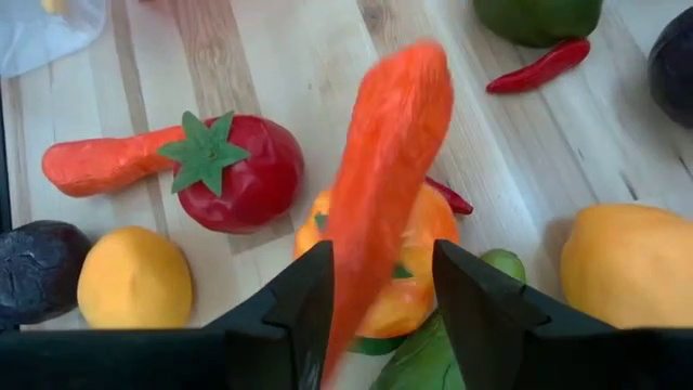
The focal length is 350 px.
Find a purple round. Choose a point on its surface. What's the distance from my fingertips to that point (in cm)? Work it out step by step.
Where the fingertips would meet: at (387, 256), depth ≈ 10.9 cm
Purple round: at (39, 270), depth ≈ 21.0 cm
Ahead = object depth - fingertip depth = 21.0 - 10.9 = 10.1 cm
Right of the fingertips ≈ -20.0 cm
Down from the fingertips ≈ 2.6 cm
Distance = sqrt(ahead^2 + right^2 + down^2) = sqrt(10.1^2 + (-20.0)^2 + 2.6^2) = 22.6 cm
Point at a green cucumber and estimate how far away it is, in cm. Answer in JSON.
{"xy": [434, 363], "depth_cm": 15.7}
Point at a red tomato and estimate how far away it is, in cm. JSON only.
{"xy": [244, 178], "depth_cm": 17.1}
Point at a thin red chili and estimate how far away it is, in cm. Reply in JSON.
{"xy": [538, 66], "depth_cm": 19.1}
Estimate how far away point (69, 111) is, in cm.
28.9
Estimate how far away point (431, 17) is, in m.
0.222
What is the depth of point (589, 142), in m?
0.186
